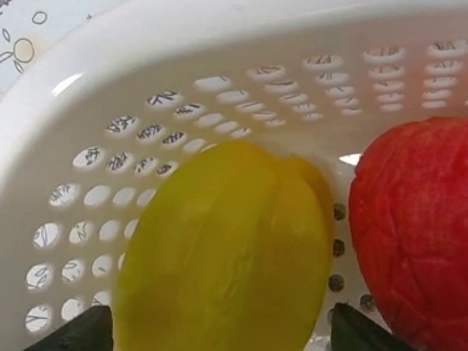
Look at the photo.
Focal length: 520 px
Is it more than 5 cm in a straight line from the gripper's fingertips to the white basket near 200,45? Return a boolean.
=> true
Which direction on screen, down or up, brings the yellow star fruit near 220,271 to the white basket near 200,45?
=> up
